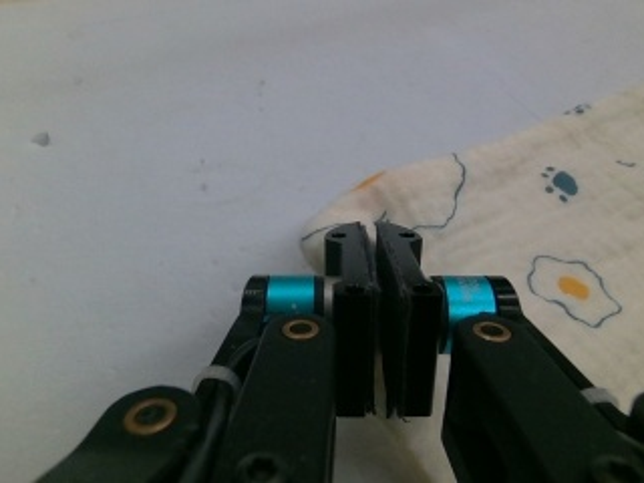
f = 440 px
### how far is the spot at pixel (x=534, y=258) from the spot at pixel (x=564, y=115) in real life
A: 0.186 m
B: 0.047 m
C: 0.024 m
D: 0.094 m
D

### The spot at pixel (x=564, y=115) — depth?
A: 0.204 m
B: 0.093 m
C: 0.019 m
D: 0.042 m
A

### Judging by depth only, is the spot at pixel (x=47, y=190) nearer to the viewer than the spot at pixel (x=147, y=371)?
A: Yes
B: No
B

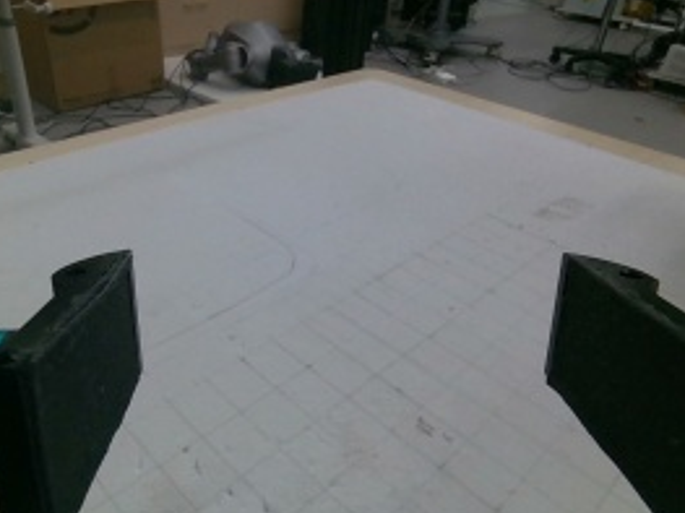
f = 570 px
### how far is the spot at pixel (x=147, y=9) from the spot at pixel (x=191, y=345) in real life
A: 2.422 m
B: 1.343 m
C: 0.744 m
A

### The spot at pixel (x=16, y=61) — depth?
A: 2.626 m
B: 1.680 m
B

### Judging by depth only, is the spot at pixel (x=649, y=454) nearer to the viewer than the spot at pixel (x=457, y=11)?
A: No
B: Yes
B

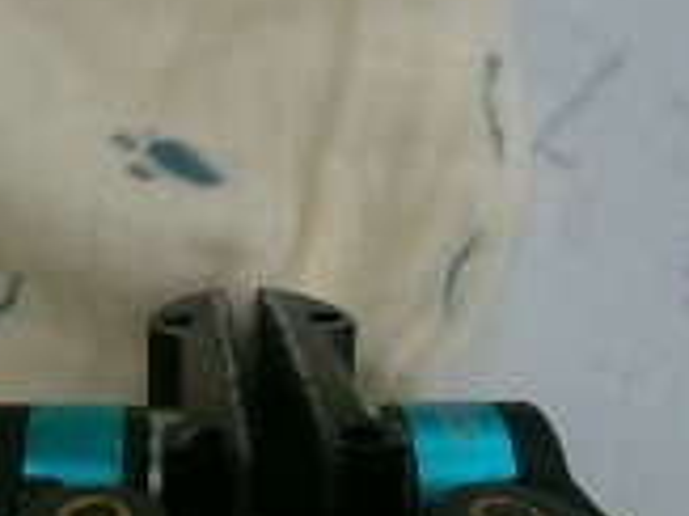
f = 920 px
### how far is the spot at pixel (x=678, y=501) from the spot at pixel (x=619, y=348) in real life
In meters, please.
0.021 m

### The spot at pixel (x=678, y=501) — depth?
A: 0.019 m
B: 0.036 m
C: 0.120 m
D: 0.065 m
C

### Judging by depth only, is the spot at pixel (x=52, y=416) nearer to the viewer than the spot at pixel (x=467, y=205)?
A: No
B: Yes
B

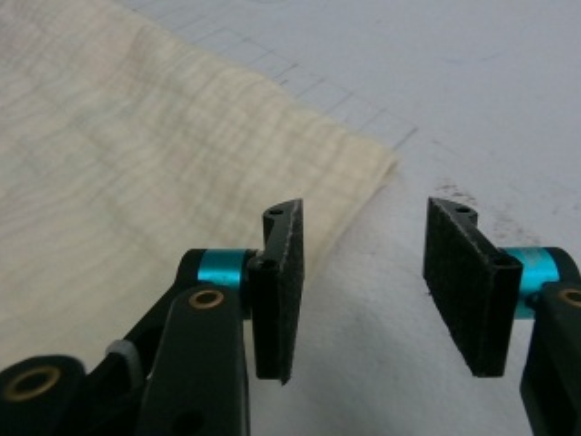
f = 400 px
### how far is the spot at pixel (x=456, y=257) from the spot at pixel (x=275, y=320) in real life
A: 0.020 m
B: 0.041 m
C: 0.010 m
D: 0.005 m
B

### The spot at pixel (x=413, y=100) — depth?
A: 0.198 m
B: 0.294 m
A

### Judging by depth only, is the spot at pixel (x=53, y=135) nearer to the viewer than the spot at pixel (x=536, y=406)?
A: No
B: Yes
A

